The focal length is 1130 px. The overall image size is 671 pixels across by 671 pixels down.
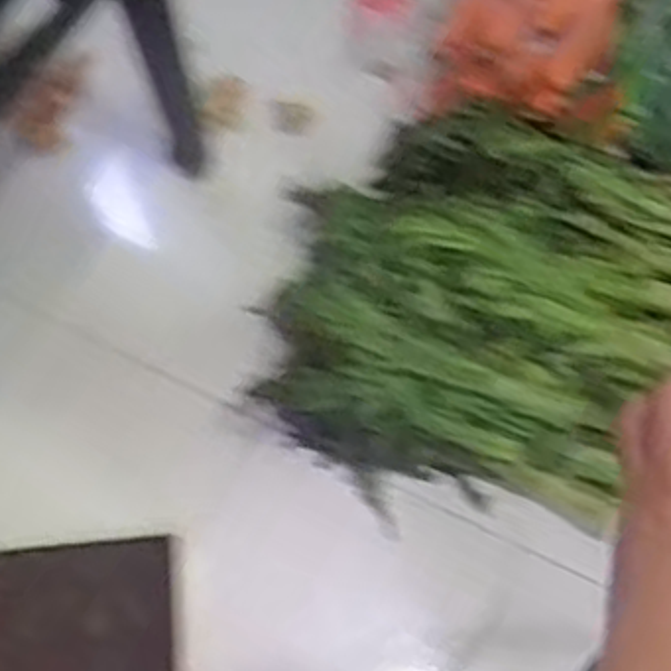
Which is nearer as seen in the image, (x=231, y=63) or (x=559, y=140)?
(x=559, y=140)

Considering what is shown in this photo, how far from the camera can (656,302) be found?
151.7 centimetres

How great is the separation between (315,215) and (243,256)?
24.1 centimetres

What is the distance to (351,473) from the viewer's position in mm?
1517

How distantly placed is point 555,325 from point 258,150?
1.762 feet

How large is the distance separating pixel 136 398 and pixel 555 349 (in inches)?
22.47

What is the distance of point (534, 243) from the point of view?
1524 millimetres

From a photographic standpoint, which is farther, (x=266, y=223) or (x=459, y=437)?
(x=266, y=223)

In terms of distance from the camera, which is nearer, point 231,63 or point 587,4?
point 587,4

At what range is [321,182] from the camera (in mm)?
1689

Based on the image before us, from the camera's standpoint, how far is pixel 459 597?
1477 millimetres

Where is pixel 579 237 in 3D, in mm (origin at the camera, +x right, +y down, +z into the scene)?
(327, -133, 1525)

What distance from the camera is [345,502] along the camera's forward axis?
1.514m

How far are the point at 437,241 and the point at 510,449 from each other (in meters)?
0.291

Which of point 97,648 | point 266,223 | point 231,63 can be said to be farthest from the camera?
point 231,63

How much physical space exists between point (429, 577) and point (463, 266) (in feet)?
1.340

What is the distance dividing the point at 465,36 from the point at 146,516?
0.791 meters

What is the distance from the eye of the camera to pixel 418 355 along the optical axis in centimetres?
145.9

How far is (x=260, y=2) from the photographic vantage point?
6.270ft

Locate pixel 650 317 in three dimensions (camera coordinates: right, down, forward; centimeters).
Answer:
(42.0, -2.4, 152.6)

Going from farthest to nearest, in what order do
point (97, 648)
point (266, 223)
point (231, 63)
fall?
point (231, 63), point (266, 223), point (97, 648)

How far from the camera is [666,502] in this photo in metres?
0.387

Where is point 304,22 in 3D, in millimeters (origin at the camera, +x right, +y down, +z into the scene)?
(-54, -544, 1934)
